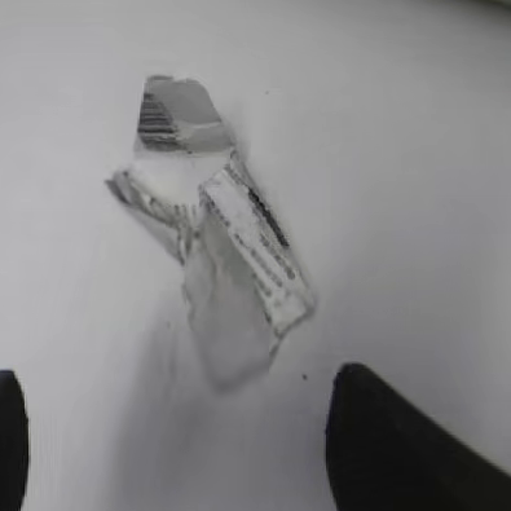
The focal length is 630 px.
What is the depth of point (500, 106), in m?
0.179
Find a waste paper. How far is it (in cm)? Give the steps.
Position in the image: (212, 259)
Edge pixels: (141, 102), (273, 362)
Span in pixels = sqrt((273 - 141)^2 + (362 - 102)^2) = 292 px
Physical span ≈ 8.0 cm
Depth = focal length * physical span / span in pixels = 630 * 8.0 / 292 = 17.3 cm
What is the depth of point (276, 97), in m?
0.176
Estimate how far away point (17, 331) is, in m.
0.172
